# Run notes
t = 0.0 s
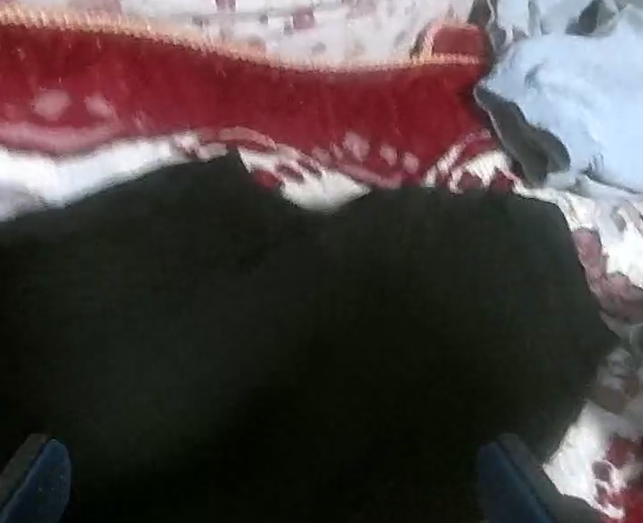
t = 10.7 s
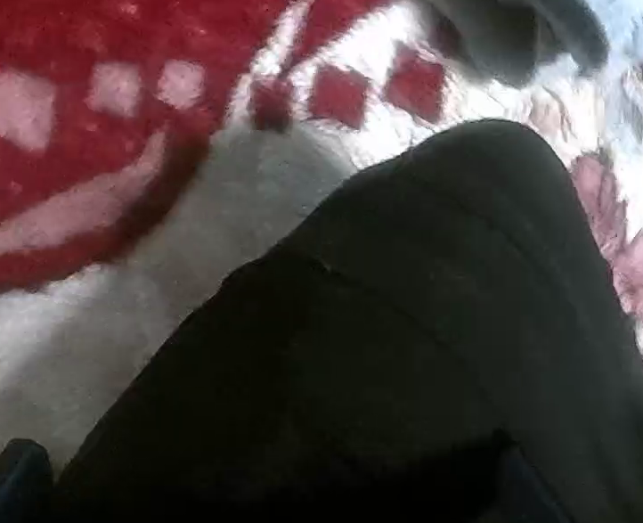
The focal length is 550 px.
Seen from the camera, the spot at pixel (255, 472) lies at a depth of 9.5 centimeters.
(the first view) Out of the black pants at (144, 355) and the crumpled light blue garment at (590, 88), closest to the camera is the black pants.
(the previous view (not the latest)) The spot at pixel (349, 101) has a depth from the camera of 48.8 centimeters.
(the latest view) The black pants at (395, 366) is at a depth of 10.9 centimeters.
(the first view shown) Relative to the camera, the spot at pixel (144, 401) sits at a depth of 17.4 centimeters.
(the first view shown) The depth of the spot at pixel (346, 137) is 47.9 centimeters.
